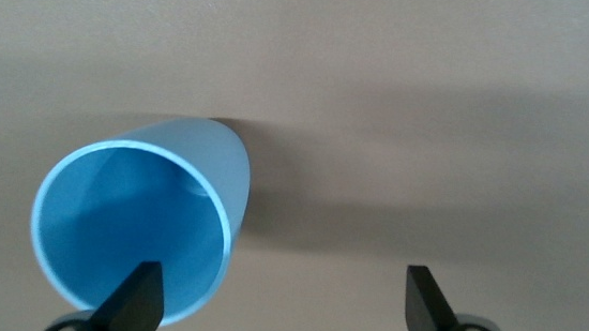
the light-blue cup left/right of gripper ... left
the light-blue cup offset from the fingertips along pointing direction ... 0.09 meters
